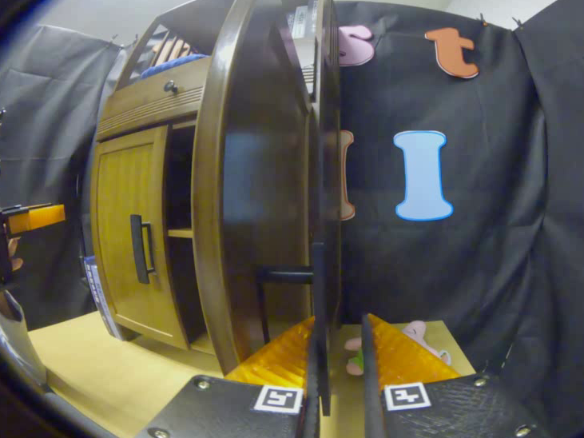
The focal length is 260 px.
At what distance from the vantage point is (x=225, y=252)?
100mm

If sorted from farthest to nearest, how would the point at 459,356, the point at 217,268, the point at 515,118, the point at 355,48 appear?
the point at 355,48, the point at 515,118, the point at 459,356, the point at 217,268

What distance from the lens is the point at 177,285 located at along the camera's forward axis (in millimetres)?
460

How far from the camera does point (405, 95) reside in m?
0.668

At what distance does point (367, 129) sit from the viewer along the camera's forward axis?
69.8cm

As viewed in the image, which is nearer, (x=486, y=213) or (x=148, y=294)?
(x=148, y=294)

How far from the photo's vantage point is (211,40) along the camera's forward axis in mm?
757

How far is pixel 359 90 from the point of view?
700 mm

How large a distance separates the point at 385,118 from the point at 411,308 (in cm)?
67.2

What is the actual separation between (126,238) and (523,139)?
114.4 centimetres

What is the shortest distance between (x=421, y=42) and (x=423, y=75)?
187 mm

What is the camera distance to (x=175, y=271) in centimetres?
45.7

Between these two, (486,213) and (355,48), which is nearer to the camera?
(486,213)

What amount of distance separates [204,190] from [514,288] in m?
0.962

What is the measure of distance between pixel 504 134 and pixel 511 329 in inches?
31.37

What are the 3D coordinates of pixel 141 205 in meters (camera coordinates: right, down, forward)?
(-0.298, -0.028, 0.442)

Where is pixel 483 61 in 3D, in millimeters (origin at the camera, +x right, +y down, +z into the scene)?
(660, -662, 570)

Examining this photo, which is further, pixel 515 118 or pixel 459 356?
pixel 515 118

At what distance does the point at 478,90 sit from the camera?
0.588 m

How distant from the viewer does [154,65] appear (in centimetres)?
62.8

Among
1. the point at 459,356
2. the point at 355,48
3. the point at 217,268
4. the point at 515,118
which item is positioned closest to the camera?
the point at 217,268

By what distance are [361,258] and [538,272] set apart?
2.060 ft

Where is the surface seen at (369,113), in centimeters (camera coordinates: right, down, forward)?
(22.4, -36.7, 69.5)
